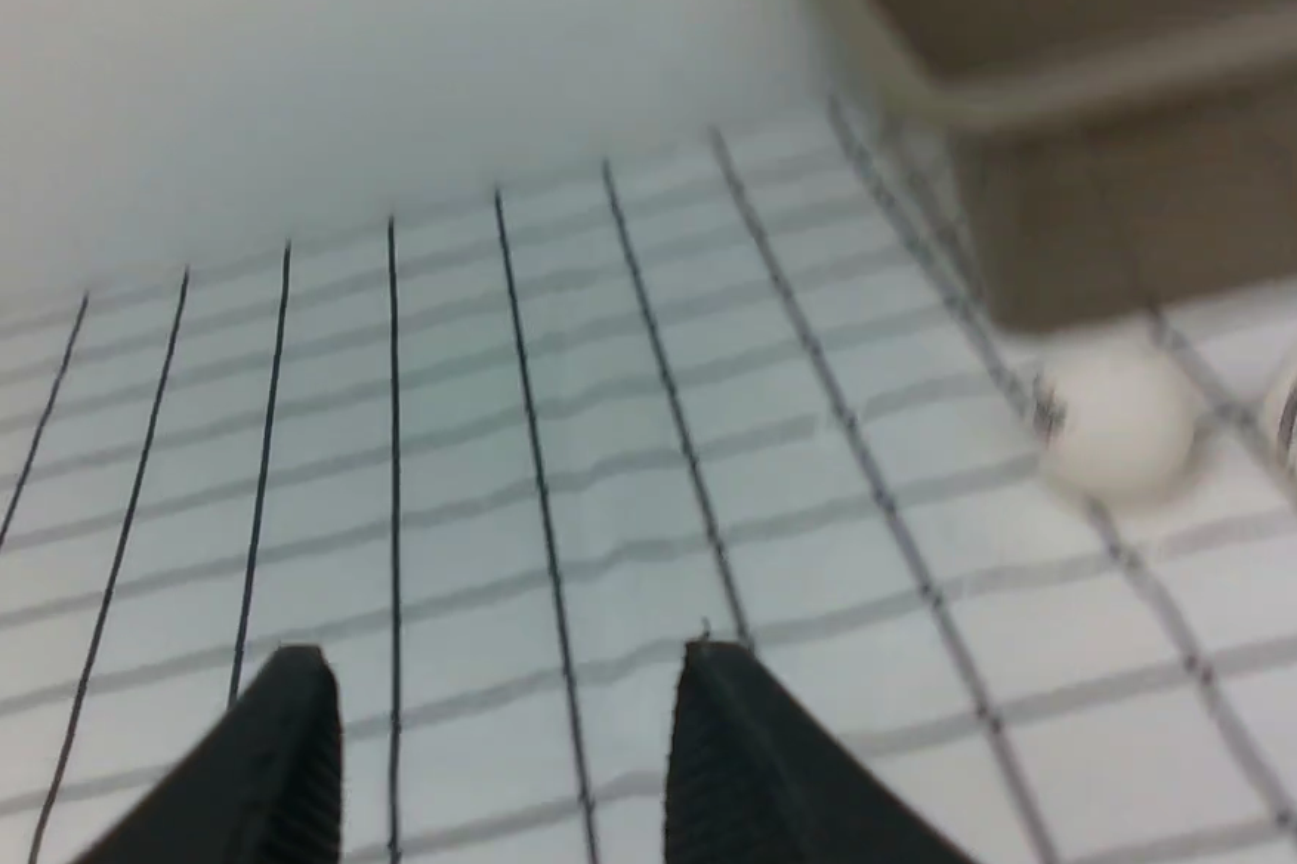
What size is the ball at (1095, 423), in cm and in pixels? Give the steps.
Real span ≈ 4.2 cm
Edges: (1033, 423), (1195, 423)
Span in the image = 1195 - 1033 = 162 px
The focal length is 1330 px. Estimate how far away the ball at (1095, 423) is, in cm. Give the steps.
Depth = focal length × real span / span in the image = 1330 × 4.2 / 162 = 34.5 cm
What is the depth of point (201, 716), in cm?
39.4
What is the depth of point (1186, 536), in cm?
36.7
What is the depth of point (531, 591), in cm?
40.7
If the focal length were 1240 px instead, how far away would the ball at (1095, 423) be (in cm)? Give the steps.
Depth = focal length × real span / span in the image = 1240 × 4.2 / 162 = 32.1 cm
